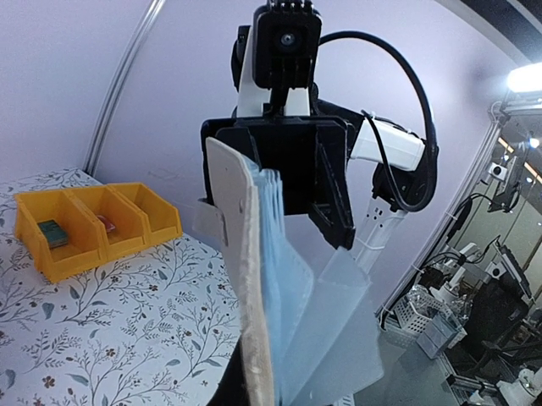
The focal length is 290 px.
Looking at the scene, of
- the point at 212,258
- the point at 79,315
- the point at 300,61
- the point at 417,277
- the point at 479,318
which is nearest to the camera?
the point at 300,61

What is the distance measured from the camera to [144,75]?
2.397ft

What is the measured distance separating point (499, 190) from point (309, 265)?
599mm

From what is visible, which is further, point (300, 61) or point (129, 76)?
point (129, 76)

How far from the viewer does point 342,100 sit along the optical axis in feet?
2.273

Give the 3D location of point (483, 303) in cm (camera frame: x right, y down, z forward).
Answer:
(166.2, 80.5, 169.7)

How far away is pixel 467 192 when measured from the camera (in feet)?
2.251

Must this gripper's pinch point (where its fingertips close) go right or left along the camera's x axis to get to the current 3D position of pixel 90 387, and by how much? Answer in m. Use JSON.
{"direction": "left", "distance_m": 0.219}

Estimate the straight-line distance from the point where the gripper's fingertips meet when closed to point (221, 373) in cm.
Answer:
37.5

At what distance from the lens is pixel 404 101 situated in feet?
2.207

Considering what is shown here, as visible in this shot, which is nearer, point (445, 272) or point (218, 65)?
point (218, 65)

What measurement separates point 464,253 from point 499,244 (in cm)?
11.5

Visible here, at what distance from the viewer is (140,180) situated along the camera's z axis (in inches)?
31.58

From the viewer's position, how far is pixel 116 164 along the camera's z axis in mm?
801

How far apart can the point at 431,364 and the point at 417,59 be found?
34.03 inches

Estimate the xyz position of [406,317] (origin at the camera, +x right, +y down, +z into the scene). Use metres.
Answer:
(0.443, 0.383, 0.805)

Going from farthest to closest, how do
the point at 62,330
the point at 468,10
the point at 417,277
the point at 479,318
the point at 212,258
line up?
the point at 479,318, the point at 468,10, the point at 417,277, the point at 212,258, the point at 62,330

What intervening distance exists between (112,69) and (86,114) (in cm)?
14.8

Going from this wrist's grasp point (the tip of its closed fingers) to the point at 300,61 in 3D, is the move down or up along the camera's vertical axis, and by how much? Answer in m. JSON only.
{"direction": "up", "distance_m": 0.130}

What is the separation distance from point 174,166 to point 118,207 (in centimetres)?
24.3

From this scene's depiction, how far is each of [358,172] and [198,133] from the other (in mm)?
438

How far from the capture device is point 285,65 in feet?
0.495

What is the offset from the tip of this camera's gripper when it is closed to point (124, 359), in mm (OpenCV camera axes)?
(-199, 172, 230)

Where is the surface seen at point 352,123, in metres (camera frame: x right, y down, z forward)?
(0.093, -0.084, 0.303)

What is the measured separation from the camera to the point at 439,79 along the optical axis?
645 mm

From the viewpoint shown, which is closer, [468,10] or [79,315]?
[79,315]

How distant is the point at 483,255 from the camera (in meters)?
0.673
